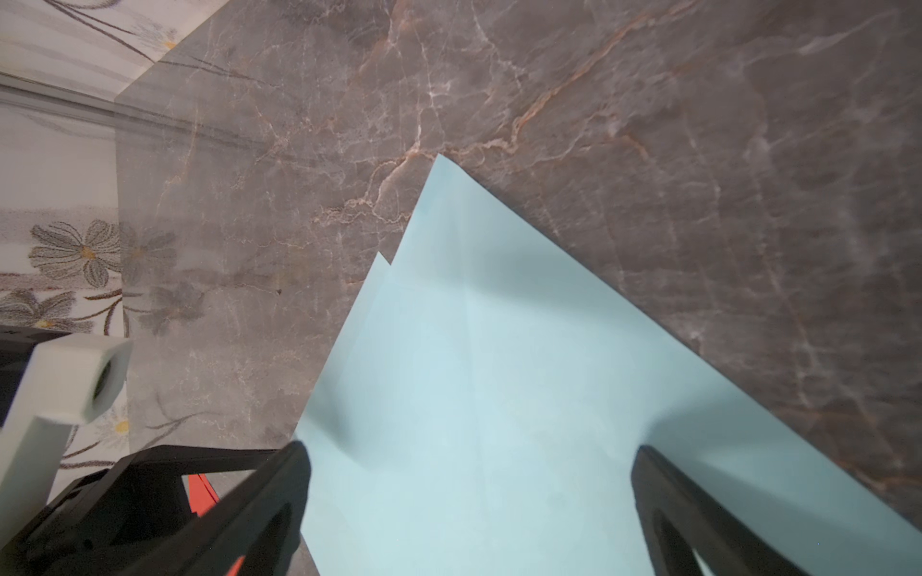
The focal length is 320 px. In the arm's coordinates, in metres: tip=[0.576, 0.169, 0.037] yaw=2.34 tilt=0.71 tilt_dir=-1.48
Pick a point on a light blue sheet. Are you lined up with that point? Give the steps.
Light blue sheet: at (501, 380)
Going straight down, the gripper lands at: (510, 426)
Error right in the image: about -0.004 m
Error up in the image: about 0.015 m
Image right, in the arm's axes = (cos(yaw), sin(yaw)) = (cos(2.34), sin(2.34)) = (-0.696, 0.718)
Image up, in the arm's axes = (-sin(yaw), cos(yaw)) = (-0.718, -0.696)
Move = error right * image right + error up * image up = -0.004 * (-0.696, 0.718) + 0.015 * (-0.718, -0.696) = (-0.008, -0.013) m
Target = tip + move = (0.576, 0.169) + (-0.008, -0.013) = (0.568, 0.156) m
Length of the move = sqrt((-0.008)^2 + (-0.013)^2) = 0.015 m
Lined up (within 0.02 m)? 0.015 < 0.02, so yes
